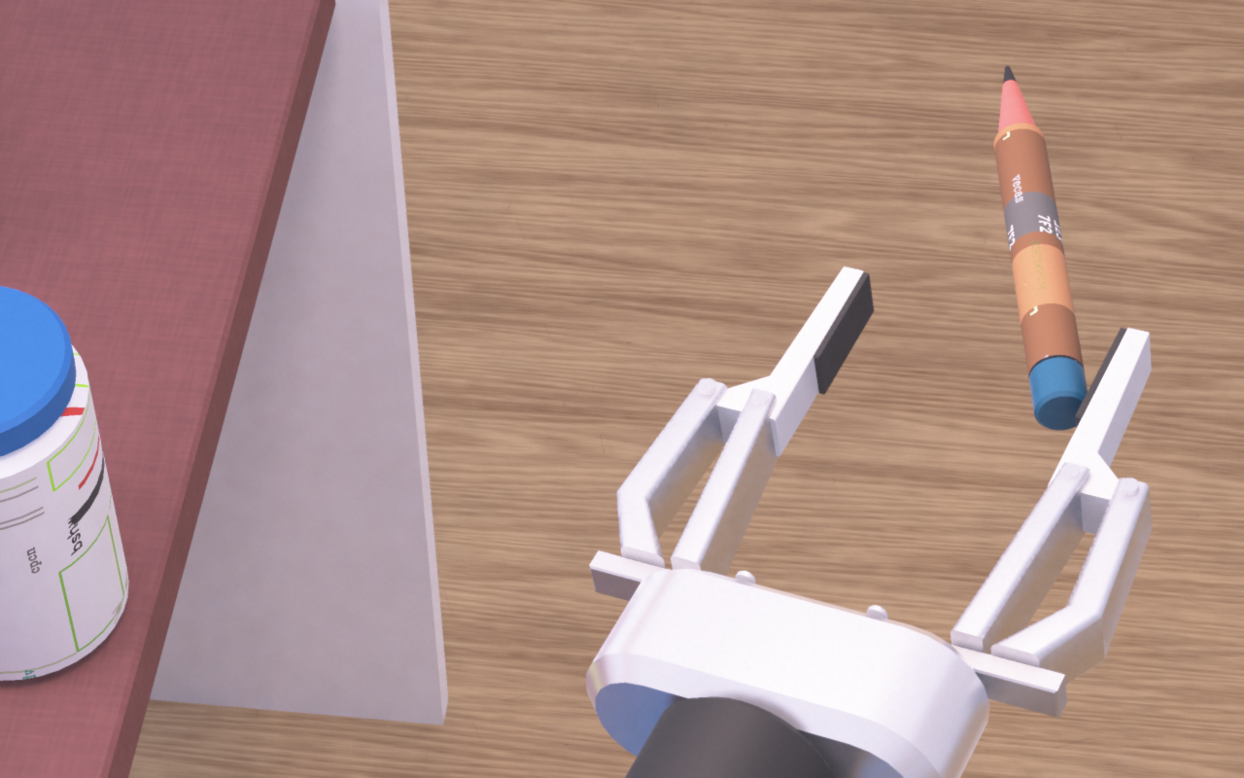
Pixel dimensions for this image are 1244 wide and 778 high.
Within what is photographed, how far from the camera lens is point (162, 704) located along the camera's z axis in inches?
75.03

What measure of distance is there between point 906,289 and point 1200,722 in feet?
1.318

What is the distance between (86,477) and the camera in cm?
106.8

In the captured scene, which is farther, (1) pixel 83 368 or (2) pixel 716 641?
(1) pixel 83 368

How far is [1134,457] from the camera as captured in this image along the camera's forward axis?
6.670 ft

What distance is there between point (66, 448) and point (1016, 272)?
0.378 meters

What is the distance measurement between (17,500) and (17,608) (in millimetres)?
56

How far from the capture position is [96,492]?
1.080m

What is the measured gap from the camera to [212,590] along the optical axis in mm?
1820

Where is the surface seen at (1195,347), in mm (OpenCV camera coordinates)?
(390, -28, 2099)

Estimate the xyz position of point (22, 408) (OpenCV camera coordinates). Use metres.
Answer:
(-0.199, 0.007, 1.027)

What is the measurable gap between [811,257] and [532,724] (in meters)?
0.442

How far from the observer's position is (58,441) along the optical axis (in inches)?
41.05

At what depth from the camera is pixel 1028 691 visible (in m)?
0.714

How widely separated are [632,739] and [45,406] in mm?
363

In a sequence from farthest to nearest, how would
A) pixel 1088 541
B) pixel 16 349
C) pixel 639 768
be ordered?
pixel 1088 541 → pixel 16 349 → pixel 639 768

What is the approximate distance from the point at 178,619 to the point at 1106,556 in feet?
3.875

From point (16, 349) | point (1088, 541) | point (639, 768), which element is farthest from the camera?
point (1088, 541)

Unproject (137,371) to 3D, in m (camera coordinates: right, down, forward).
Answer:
(-0.191, -0.007, 1.220)

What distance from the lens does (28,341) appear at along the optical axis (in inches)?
41.24

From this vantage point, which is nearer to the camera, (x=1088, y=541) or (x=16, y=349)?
(x=16, y=349)

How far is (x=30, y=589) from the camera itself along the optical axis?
1.078m

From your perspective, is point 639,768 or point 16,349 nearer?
point 639,768
